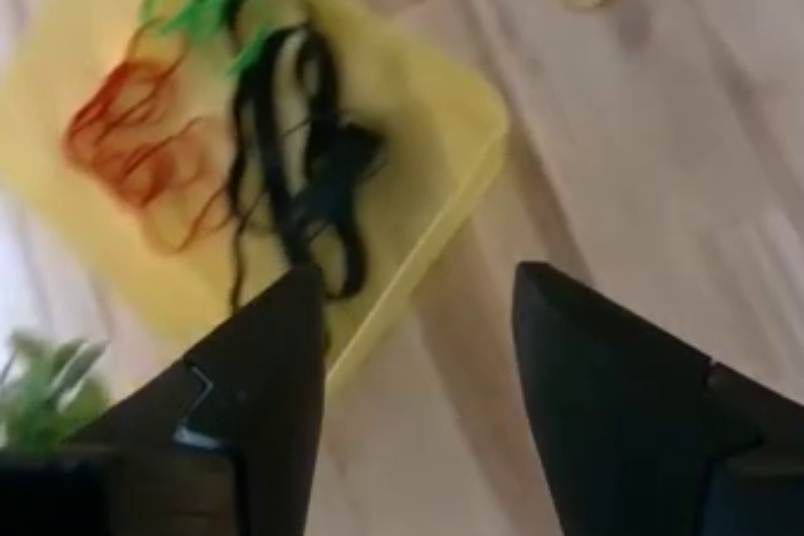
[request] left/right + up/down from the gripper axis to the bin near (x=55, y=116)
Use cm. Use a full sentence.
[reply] It's 20.8 cm left and 7.6 cm down in the gripper's frame.
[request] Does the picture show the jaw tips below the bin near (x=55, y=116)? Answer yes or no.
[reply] Yes.
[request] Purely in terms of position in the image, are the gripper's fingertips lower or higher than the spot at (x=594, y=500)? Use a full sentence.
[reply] The gripper's fingertips are higher in the image.
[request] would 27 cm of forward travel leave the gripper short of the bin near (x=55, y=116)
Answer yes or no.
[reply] Yes.
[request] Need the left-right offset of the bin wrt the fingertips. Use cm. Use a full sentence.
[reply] The off-center distance of the bin from the gripper centerline is 20.8 cm left.
